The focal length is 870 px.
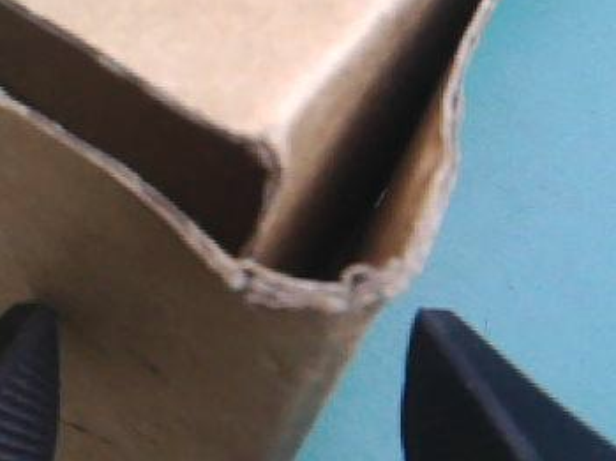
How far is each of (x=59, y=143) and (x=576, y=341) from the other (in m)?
0.228

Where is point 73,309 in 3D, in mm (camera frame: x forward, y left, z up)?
(120, 32, -11)

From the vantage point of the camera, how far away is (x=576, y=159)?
32.0 cm

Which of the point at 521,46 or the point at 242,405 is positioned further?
the point at 521,46

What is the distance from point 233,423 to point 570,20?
0.277 metres

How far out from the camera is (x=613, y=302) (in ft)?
0.974

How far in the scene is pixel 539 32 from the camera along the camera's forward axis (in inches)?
13.58

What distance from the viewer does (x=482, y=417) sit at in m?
0.096

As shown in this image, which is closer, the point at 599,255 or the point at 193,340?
the point at 193,340

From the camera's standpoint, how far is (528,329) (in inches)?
11.31

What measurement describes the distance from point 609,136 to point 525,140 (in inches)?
1.22

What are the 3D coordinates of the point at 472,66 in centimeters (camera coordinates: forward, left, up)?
(33.4, -6.2, 6.2)

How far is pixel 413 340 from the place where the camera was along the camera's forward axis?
12.0 centimetres

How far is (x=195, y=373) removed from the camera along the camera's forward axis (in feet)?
0.382

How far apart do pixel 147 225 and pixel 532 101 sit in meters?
0.258

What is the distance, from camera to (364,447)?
26.0 centimetres

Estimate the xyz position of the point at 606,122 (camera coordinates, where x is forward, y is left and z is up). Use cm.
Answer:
(32.9, -10.8, 4.0)

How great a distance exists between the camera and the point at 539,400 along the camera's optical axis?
0.099 meters

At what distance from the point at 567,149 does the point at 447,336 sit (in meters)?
0.227
